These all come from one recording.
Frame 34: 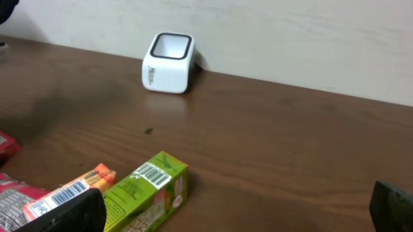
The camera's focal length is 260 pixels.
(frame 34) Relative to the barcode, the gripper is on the right.
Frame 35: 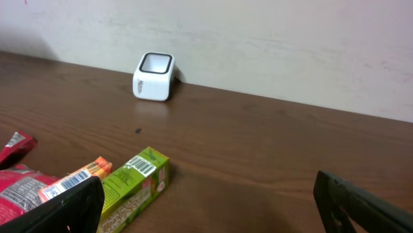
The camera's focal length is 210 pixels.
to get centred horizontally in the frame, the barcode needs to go right.
